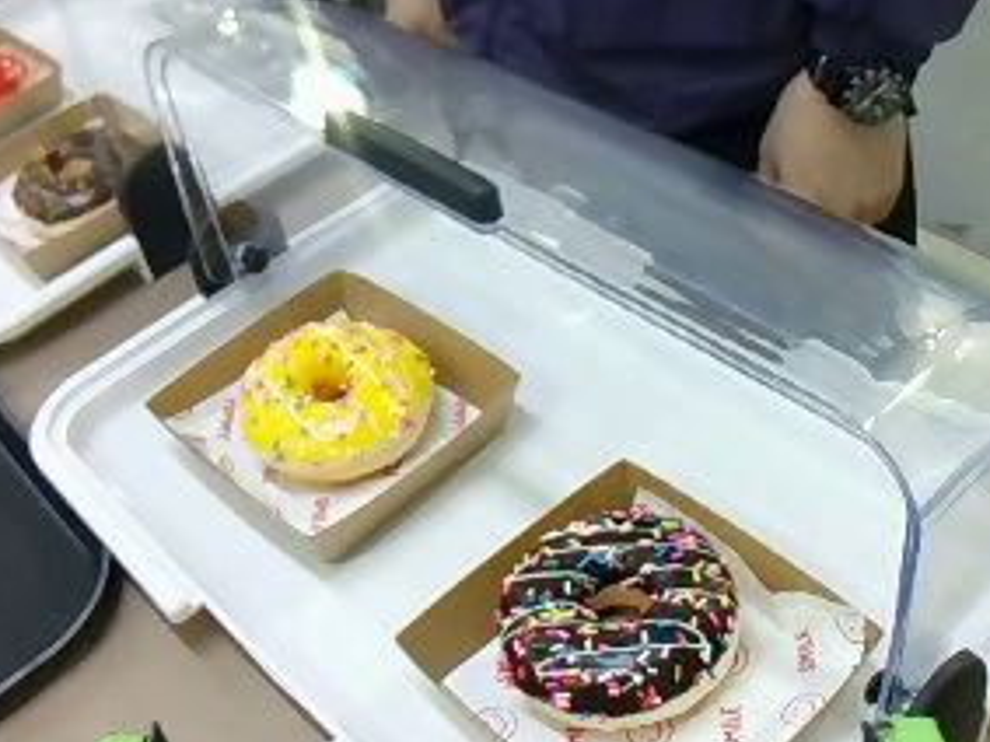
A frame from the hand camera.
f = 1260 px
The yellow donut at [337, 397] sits 0.604 m from the camera.
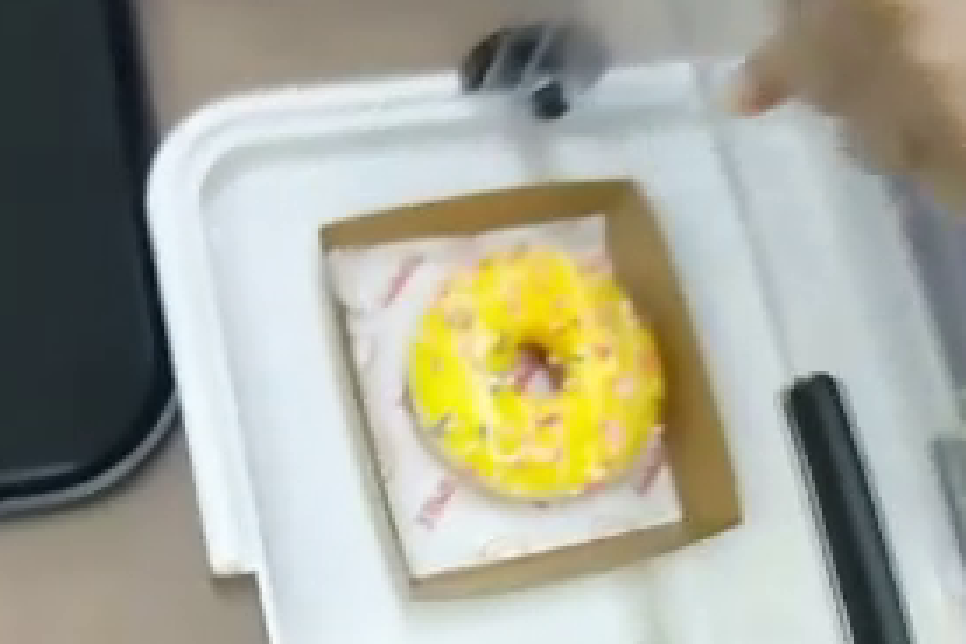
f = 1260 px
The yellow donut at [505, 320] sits 0.449 m from the camera.
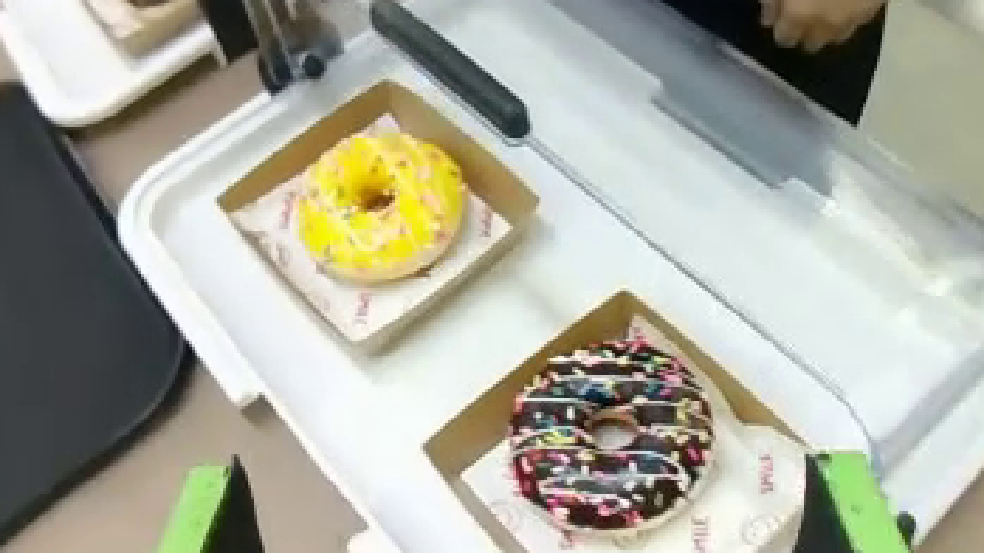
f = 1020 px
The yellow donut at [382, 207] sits 0.555 m from the camera.
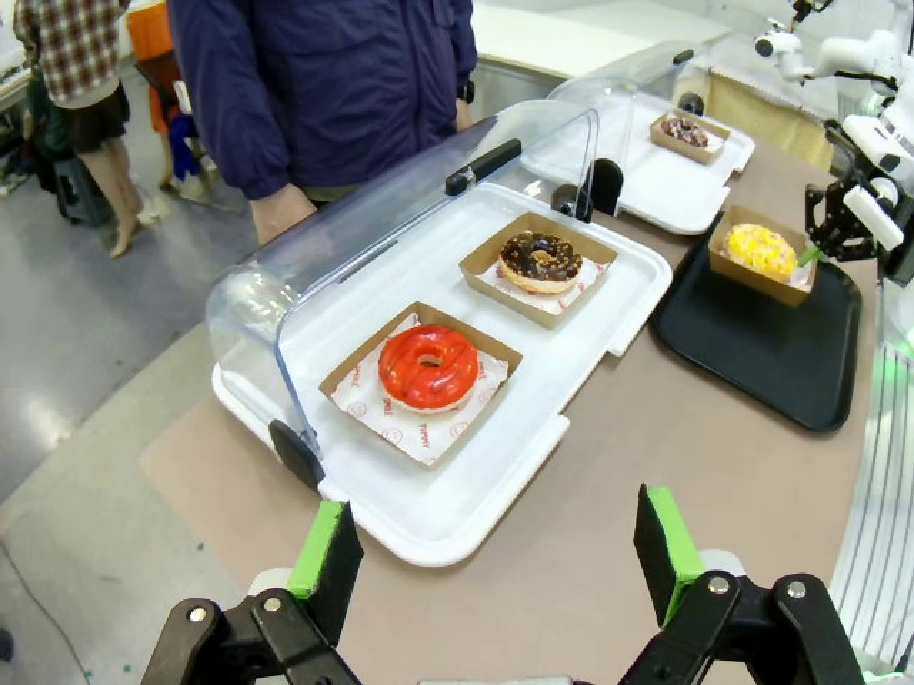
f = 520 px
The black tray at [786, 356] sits 0.527 m from the camera.
